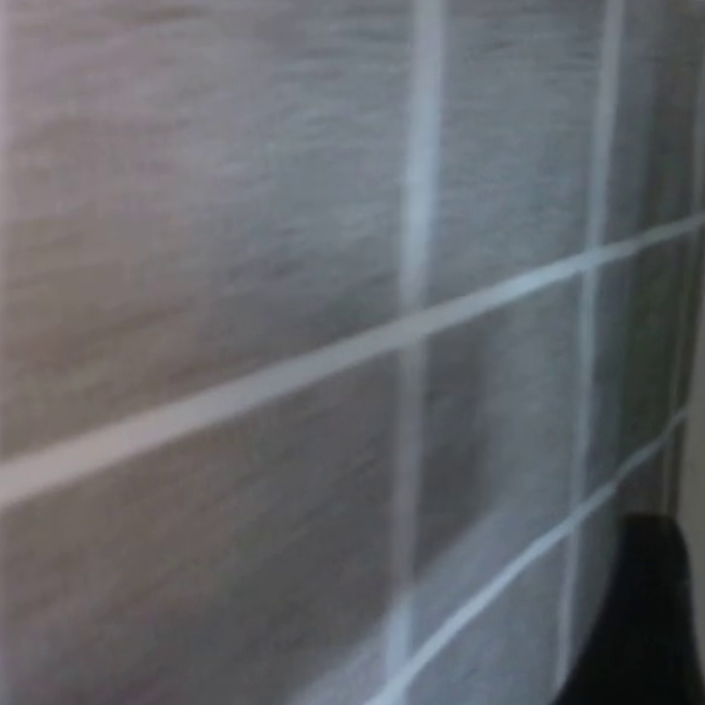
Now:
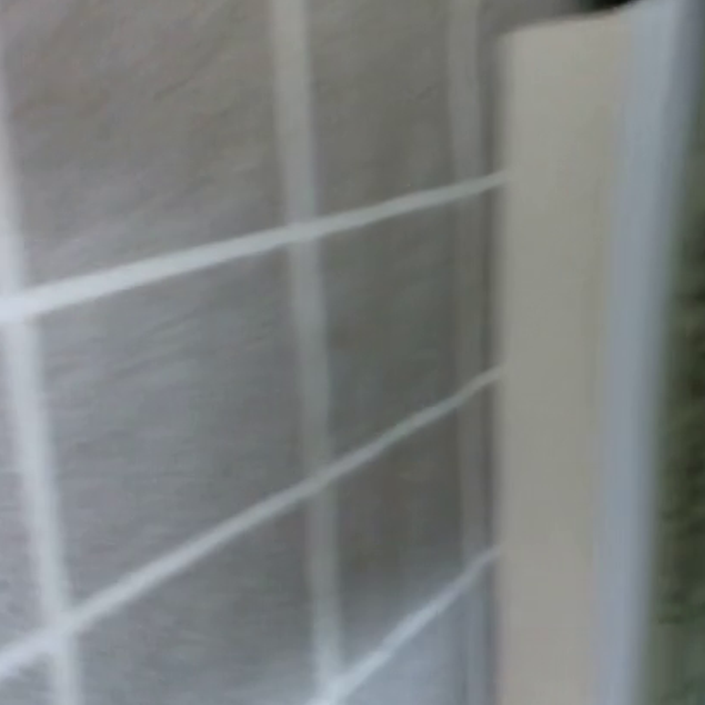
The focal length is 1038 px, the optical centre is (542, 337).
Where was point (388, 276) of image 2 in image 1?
[638, 308]
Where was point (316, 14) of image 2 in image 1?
[628, 41]
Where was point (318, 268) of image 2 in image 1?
[598, 297]
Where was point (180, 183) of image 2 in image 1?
[528, 205]
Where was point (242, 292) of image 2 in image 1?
[550, 318]
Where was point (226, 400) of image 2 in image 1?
[529, 428]
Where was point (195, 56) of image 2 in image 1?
[553, 76]
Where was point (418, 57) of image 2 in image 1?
[680, 89]
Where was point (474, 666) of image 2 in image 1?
out of view
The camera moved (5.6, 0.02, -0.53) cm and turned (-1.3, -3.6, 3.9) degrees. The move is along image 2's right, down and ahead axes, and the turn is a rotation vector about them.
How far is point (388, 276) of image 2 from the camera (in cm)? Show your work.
In image 1: (638, 308)
Lens distortion: small
Without the rotation = (638, 308) rotated by (1.3, 3.6, -3.9) degrees = (701, 275)
Shift in x = 701 - 388 = 313 px
Pixels from centre = 701 - 542 = 159 px
Depth = (focal length · move right - pixels from centre · move ahead) / shift = (1038 · 5.6 - 159 · (-0.53)) / 313 = (5812.8 - (-84.27)) / 313 = 5897.07 / 313 = 18.8 cm
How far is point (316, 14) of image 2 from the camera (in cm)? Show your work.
In image 1: (628, 41)
Lens distortion: small
Without the rotation = (628, 41) rotated by (1.3, 3.6, -3.9) degrees = (673, 6)
Shift in x = 673 - 316 = 357 px
Pixels from centre = 673 - 542 = 131 px
Depth = (focal length · move right - pixels from centre · move ahead) / shift = (1038 · 5.6 - 131 · (-0.53)) / 357 = (5812.8 - (-69.43)) / 357 = 5882.23 / 357 = 16.5 cm
